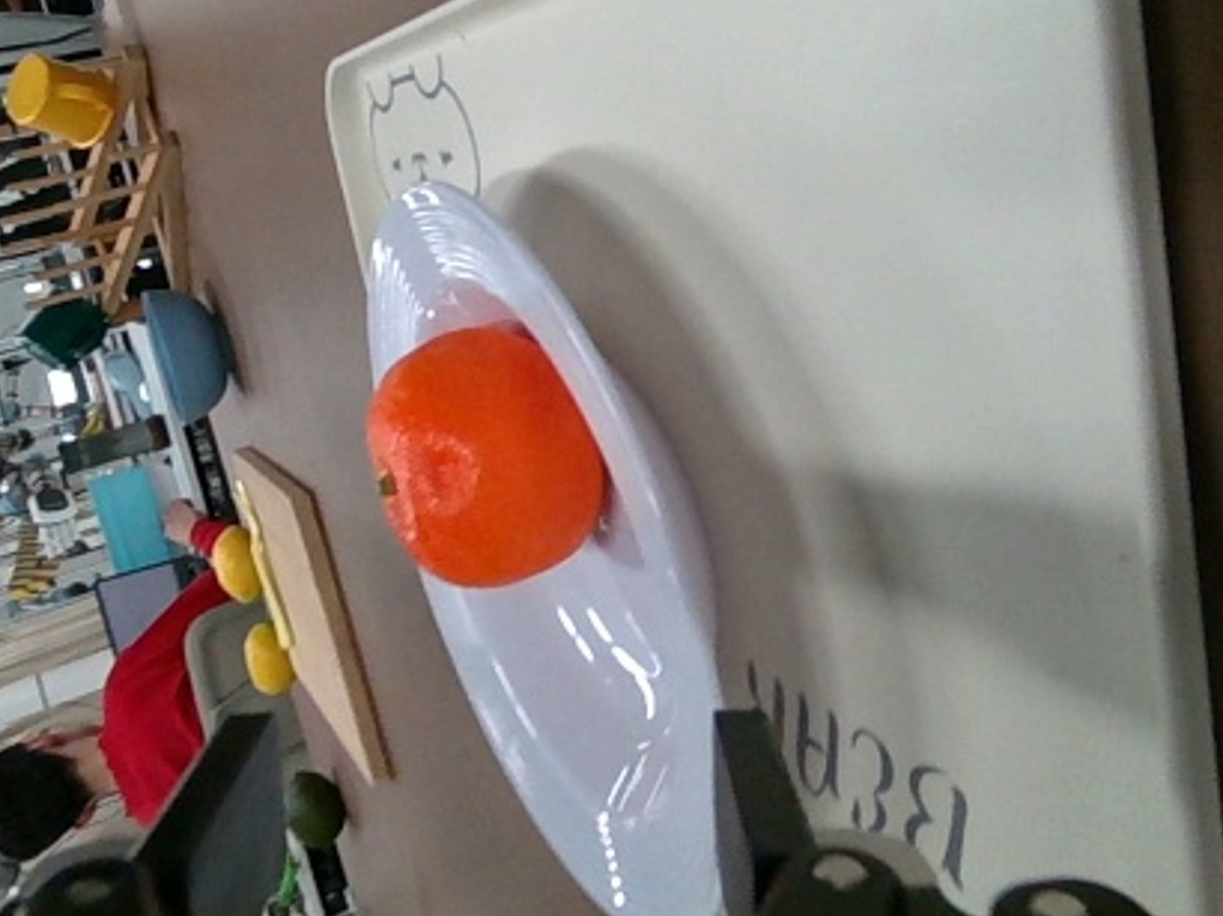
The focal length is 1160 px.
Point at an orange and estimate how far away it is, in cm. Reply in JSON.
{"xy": [481, 455], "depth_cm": 29.9}
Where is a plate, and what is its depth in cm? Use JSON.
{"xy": [610, 762], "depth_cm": 34.3}
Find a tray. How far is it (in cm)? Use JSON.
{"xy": [923, 186], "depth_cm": 19.2}
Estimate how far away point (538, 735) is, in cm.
37.7
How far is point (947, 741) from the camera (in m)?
0.228
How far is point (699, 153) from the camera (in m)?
0.252
